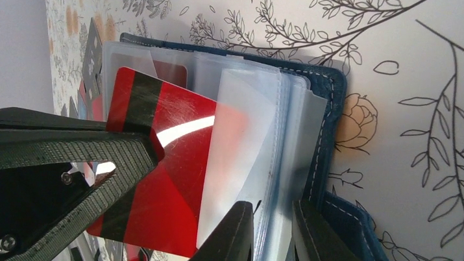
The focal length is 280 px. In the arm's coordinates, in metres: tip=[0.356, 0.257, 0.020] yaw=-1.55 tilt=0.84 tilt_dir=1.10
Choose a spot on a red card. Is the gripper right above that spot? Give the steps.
Red card: pixel (150, 221)
Where the gripper would land: (283, 212)
Offset right in the picture ≈ -0.062 m
Offset up in the picture ≈ -0.017 m
Picture right, in the arm's axes = (cos(yaw), sin(yaw)) = (cos(-1.55), sin(-1.55)) = (0.021, -1.000)
Picture up, in the arm's axes = (-sin(yaw), cos(yaw)) = (1.000, 0.021)
Move = offset right × picture right + offset up × picture up = -0.062 × (0.021, -1.000) + (-0.017) × (1.000, 0.021) = (-0.018, 0.062) m
Goal = tip + move = (0.356, 0.257) + (-0.018, 0.062) = (0.338, 0.319) m
Length of the move = √((-0.018)² + 0.062²) = 0.065 m
Lined up (within 0.02 m)? 0.065 ≥ 0.02, so no
